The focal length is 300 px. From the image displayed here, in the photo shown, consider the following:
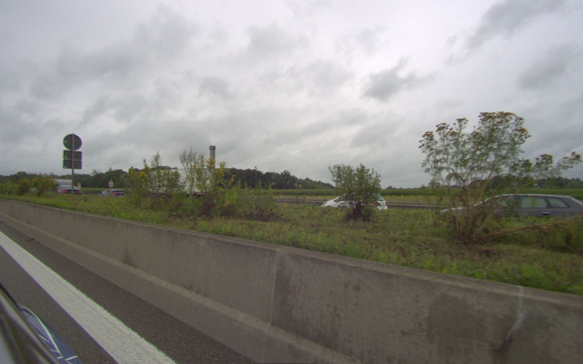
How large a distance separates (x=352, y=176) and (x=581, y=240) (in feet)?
8.60

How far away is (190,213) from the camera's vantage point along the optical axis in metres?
6.76

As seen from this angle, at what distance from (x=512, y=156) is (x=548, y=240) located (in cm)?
83

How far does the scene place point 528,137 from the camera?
2.97 meters

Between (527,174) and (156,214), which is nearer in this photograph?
(527,174)

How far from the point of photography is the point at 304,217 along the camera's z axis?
5348mm

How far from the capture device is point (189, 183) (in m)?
6.90

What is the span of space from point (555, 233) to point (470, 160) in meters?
1.01

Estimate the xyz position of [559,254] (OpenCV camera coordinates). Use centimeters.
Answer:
(208, 55, 232)

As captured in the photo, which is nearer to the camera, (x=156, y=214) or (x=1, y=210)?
(x=156, y=214)

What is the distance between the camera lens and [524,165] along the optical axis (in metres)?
3.19

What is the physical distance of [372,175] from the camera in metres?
4.63

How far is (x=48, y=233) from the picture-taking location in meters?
7.68

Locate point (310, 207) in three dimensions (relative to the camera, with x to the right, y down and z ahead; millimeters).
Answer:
(422, 468, 5423)

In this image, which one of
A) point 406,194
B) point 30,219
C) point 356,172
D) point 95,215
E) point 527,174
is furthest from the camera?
point 406,194

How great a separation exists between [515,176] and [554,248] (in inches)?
38.2

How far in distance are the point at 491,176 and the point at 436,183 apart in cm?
88

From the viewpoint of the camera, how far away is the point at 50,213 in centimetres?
785

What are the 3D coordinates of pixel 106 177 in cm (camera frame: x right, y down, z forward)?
(-3673, -66, 6163)

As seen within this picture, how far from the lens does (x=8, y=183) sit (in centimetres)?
2788

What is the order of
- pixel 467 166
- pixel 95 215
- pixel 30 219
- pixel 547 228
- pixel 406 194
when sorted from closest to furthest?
pixel 547 228 < pixel 467 166 < pixel 95 215 < pixel 30 219 < pixel 406 194

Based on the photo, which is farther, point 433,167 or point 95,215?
point 95,215

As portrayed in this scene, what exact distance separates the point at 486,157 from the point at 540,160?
0.57 m
